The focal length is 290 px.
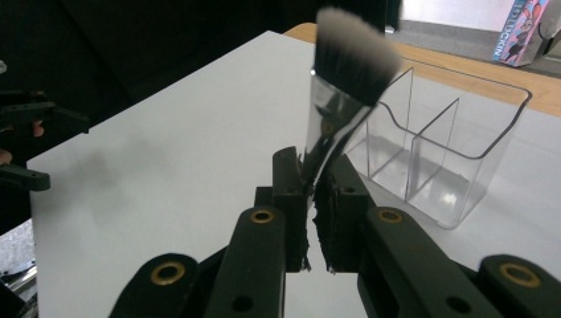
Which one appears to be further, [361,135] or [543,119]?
[543,119]

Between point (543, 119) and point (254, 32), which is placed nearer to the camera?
point (543, 119)

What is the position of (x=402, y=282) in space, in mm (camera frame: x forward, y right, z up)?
(53, 23, -23)

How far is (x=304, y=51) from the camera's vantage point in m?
0.51

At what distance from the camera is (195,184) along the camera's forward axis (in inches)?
13.50

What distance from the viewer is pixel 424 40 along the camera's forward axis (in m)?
1.77

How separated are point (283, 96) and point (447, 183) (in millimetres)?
275

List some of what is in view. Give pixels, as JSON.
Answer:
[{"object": "brush", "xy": [344, 85]}]

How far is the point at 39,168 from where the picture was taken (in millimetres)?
441

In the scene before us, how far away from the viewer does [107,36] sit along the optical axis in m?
1.06

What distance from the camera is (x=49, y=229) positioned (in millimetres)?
346

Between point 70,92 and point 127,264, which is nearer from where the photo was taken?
point 127,264

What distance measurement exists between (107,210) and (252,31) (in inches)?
49.10

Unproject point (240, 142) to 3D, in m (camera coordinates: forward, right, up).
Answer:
(0.377, -0.052, 0.021)

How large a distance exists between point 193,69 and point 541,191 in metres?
1.31

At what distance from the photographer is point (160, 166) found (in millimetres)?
381

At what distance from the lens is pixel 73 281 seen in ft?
0.94

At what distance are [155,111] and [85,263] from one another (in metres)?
0.26
